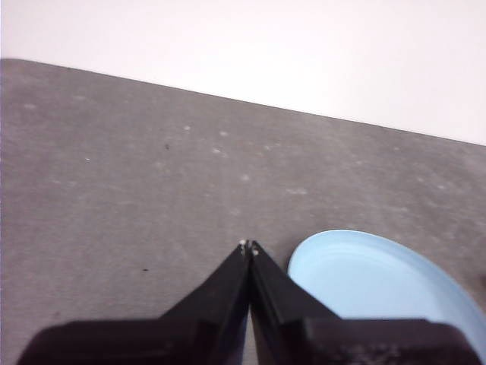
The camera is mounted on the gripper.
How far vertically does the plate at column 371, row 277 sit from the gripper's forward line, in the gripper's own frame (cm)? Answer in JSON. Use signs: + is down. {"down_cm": 15.9}
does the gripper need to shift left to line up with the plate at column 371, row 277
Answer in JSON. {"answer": false}
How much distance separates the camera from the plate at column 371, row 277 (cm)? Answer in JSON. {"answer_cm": 38.2}
